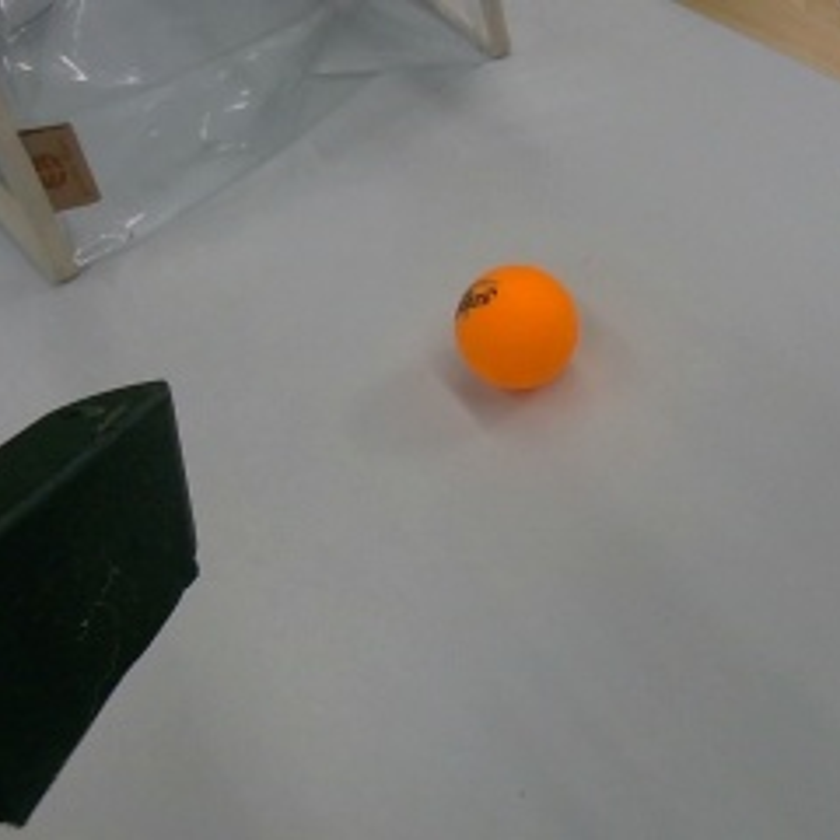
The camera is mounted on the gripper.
- Reading the picture like a line of English text, which of the orange ball or the small tag at (50, 141) would you reach last?
- The orange ball.
- If the wrist rolled 180 degrees so the camera is upside down, would the small tag at (50, 141) show up to the left or right of the orange ball?
- Right.
